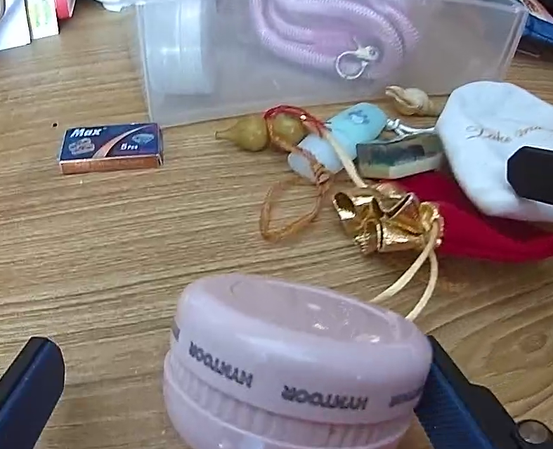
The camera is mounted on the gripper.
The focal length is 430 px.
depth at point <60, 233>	6.2in.
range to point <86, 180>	7.1in.
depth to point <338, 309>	3.8in.
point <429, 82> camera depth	10.1in.
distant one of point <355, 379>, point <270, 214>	Point <270, 214>.
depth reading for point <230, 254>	6.4in.
